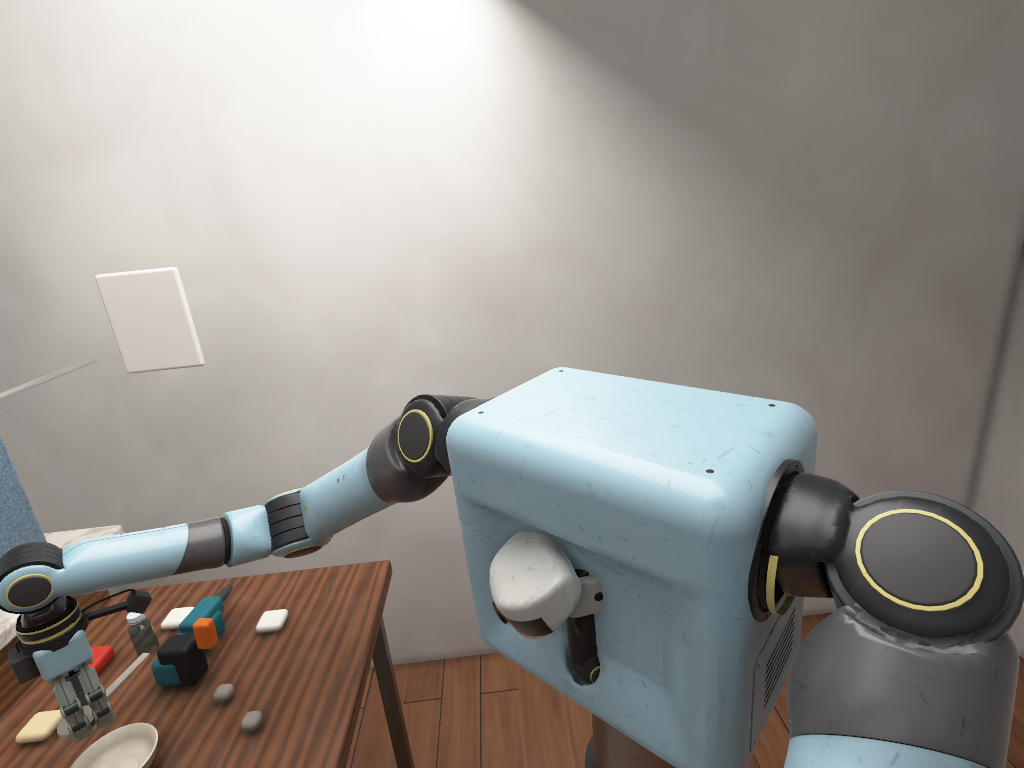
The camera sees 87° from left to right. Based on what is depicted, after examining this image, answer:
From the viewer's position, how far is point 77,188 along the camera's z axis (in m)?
1.40

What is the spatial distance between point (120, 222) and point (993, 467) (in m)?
2.74

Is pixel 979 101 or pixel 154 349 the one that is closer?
pixel 154 349

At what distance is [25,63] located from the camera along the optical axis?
51.41 inches

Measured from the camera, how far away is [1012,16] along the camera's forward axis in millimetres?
1396

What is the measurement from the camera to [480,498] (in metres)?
0.53

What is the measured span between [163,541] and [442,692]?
1.39 meters

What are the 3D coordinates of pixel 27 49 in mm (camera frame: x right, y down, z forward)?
(-1172, -809, 1297)

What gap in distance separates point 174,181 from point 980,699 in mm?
1743

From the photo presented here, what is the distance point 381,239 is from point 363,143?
0.803ft

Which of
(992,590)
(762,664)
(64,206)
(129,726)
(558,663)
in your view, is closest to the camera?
(992,590)

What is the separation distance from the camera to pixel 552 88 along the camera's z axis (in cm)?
138.8

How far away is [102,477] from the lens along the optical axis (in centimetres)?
165.6

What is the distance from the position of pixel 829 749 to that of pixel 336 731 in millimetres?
737

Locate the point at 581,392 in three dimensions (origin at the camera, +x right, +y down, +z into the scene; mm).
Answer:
(73, 9, 564)

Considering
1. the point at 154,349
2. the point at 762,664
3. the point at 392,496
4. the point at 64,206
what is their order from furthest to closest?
the point at 64,206
the point at 154,349
the point at 392,496
the point at 762,664

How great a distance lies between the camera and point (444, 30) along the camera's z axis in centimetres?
133.4

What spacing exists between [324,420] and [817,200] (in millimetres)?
1574

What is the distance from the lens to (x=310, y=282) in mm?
1507

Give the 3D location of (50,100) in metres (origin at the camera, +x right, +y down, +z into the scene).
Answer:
(-1.148, -0.705, 1.333)

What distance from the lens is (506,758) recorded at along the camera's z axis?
1.58 meters

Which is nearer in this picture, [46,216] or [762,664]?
[762,664]

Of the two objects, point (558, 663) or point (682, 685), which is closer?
point (682, 685)
